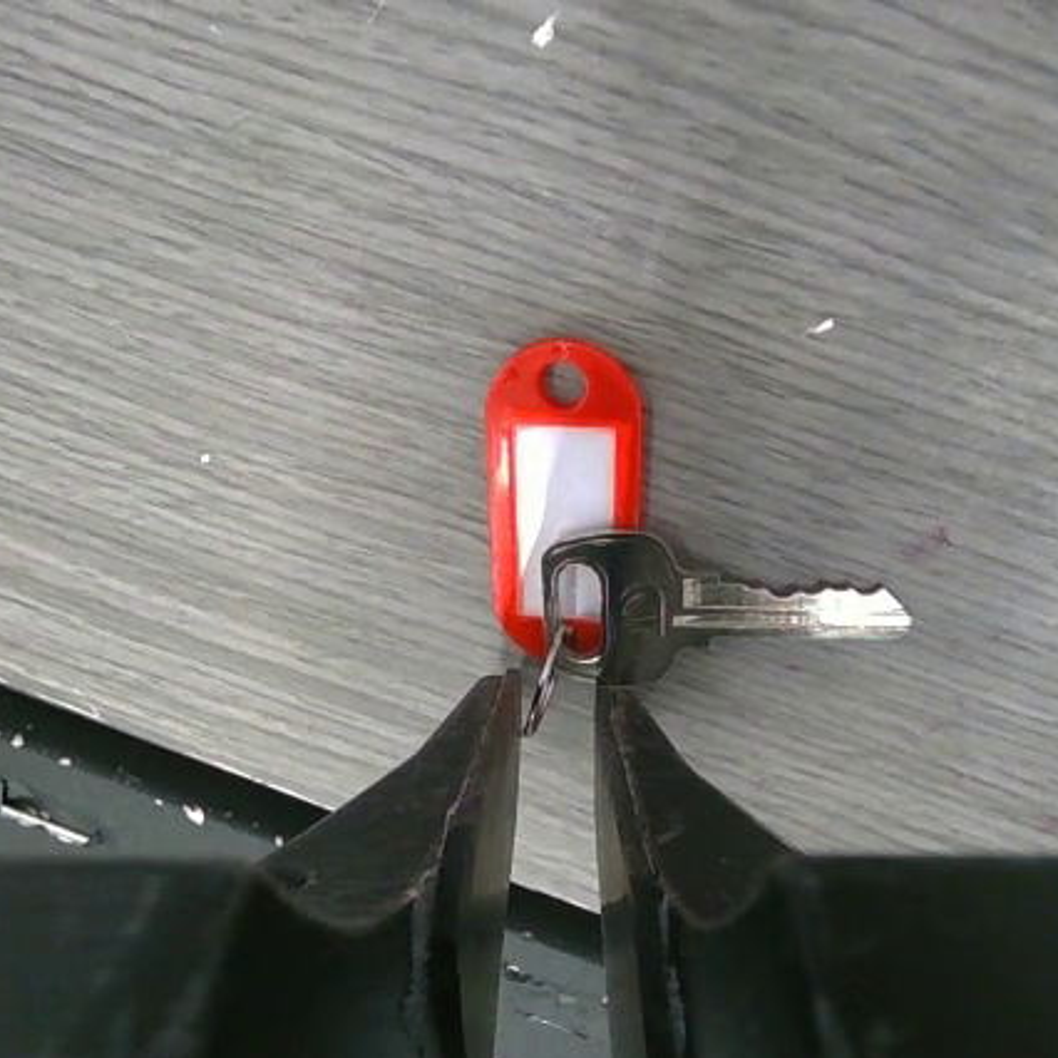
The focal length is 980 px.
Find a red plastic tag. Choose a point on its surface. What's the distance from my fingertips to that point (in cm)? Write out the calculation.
Where the fingertips would meet: at (551, 713), depth ≈ 14.9 cm
Red plastic tag: at (562, 458), depth ≈ 13.6 cm
Forward = object depth - fingertip depth = 13.6 - 14.9 = -1.3 cm
Right of the fingertips ≈ 0.2 cm
Down from the fingertips ≈ -3.7 cm
Distance = sqrt(forward^2 + right^2 + down^2) = sqrt((-1.3)^2 + 0.2^2 + (-3.7)^2) = 3.9 cm
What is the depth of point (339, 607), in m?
0.156
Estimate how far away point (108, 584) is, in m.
0.162
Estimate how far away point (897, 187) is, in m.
0.117
